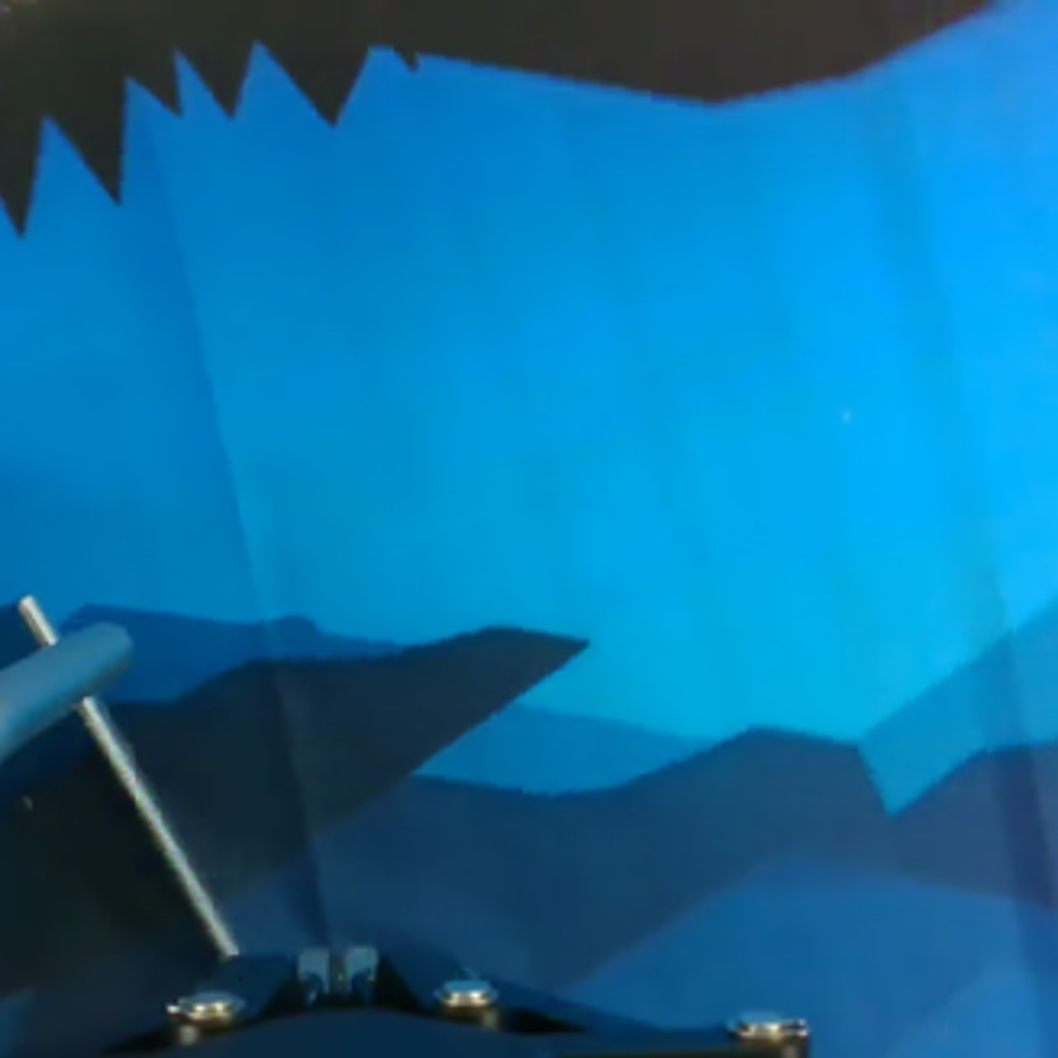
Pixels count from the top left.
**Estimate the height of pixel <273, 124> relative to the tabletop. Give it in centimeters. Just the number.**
0.0

